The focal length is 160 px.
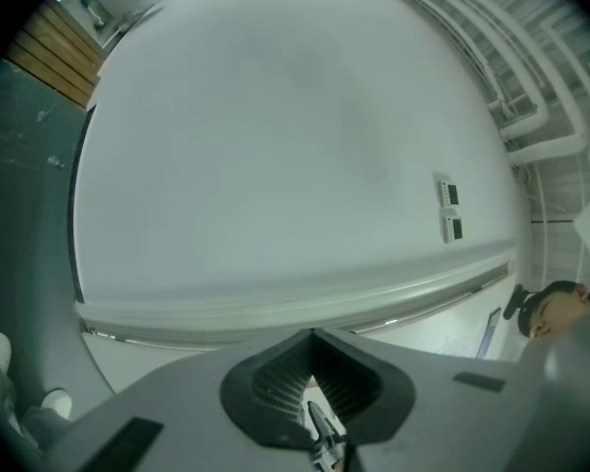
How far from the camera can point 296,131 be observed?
383 mm

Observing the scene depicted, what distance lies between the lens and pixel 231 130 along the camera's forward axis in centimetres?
38.1

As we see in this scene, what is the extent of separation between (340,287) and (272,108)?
0.506 metres

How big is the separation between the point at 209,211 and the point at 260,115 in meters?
0.287

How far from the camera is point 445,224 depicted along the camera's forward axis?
1.265 ft

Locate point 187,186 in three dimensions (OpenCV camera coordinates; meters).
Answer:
(-0.277, -0.131, 0.373)

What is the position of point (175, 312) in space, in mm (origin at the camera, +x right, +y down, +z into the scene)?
(-317, 192, 345)

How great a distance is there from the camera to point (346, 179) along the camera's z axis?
381mm

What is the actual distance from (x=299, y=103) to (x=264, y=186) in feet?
0.874

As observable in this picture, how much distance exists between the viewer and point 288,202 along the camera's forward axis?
376 millimetres

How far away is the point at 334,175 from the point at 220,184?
11.01 inches

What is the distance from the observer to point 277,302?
0.352m

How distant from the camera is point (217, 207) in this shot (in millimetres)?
372

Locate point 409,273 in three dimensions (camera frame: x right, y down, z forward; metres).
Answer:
(0.317, 0.100, 0.371)

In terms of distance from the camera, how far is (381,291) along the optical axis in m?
0.356

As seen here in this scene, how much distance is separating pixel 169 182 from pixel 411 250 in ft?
2.261

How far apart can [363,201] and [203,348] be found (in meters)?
0.553

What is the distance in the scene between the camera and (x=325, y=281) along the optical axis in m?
0.369
